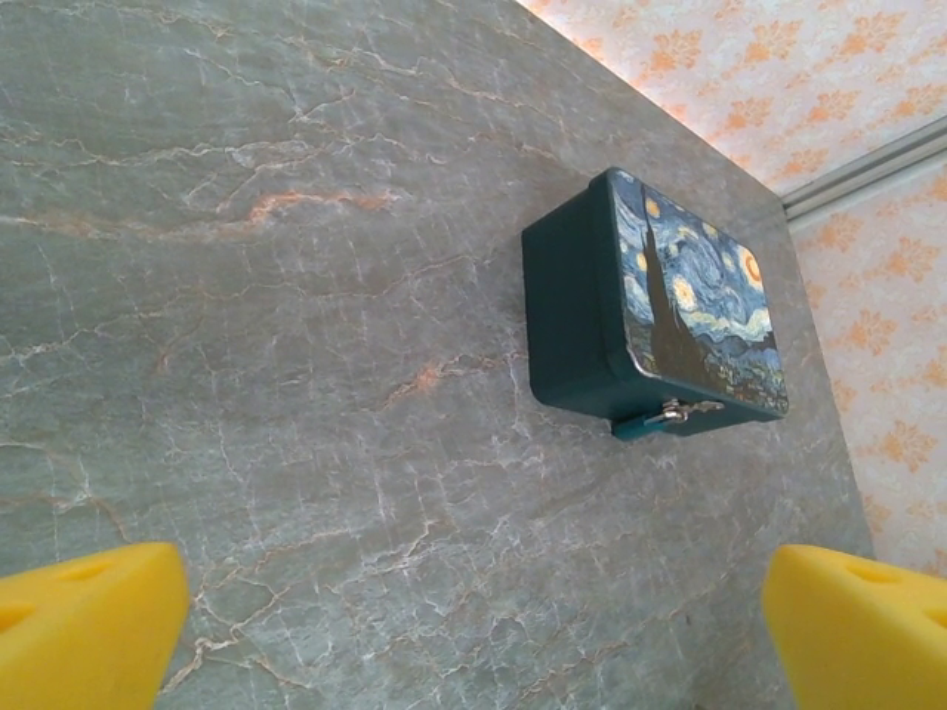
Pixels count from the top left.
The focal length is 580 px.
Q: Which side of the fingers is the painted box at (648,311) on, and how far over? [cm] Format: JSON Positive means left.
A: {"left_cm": -9}
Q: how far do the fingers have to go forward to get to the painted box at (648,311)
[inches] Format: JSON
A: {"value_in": 9}
